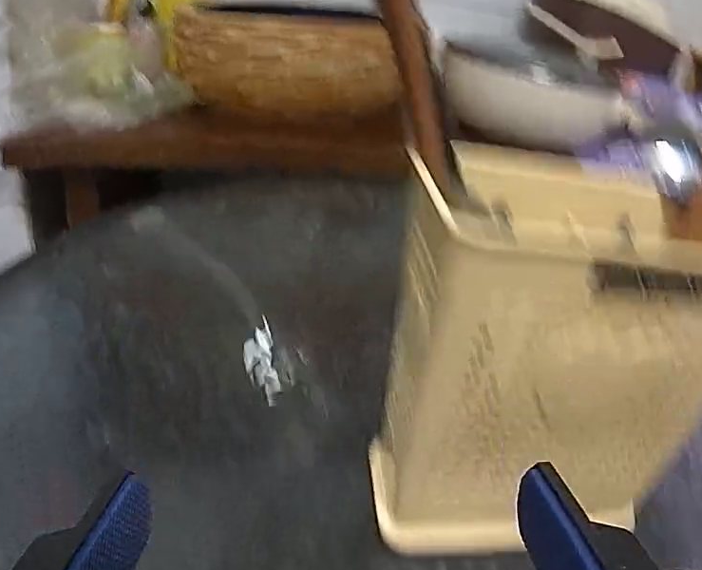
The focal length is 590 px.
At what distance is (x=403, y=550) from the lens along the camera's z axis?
0.783 feet

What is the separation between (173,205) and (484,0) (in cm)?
84.8

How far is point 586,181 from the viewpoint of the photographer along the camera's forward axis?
22.5 cm

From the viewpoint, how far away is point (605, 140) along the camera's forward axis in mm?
786

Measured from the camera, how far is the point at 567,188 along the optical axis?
22.5 cm

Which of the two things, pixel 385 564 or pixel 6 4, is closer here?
pixel 385 564

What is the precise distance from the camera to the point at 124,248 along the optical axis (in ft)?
1.444

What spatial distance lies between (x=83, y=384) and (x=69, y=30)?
1.986 ft

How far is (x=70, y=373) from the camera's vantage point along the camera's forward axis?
0.310m

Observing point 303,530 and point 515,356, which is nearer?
point 515,356

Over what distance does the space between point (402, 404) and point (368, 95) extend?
60.6 centimetres

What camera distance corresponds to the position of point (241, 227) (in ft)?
1.617

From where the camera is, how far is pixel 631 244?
16.2 cm

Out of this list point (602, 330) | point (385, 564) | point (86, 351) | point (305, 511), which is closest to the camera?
point (602, 330)

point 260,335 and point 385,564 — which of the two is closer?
point 385,564

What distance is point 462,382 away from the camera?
188 millimetres

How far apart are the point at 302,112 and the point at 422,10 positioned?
19.40 inches

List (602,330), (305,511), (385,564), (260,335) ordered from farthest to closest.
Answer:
(260,335), (305,511), (385,564), (602,330)

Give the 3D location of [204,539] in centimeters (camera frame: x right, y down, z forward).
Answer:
(-6.4, 11.1, 23.2)

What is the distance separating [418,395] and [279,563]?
0.102 m

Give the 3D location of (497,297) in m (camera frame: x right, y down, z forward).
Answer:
(0.043, 0.004, 0.169)

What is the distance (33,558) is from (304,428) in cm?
22.9

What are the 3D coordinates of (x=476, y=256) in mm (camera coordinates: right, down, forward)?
(35, -8, 161)
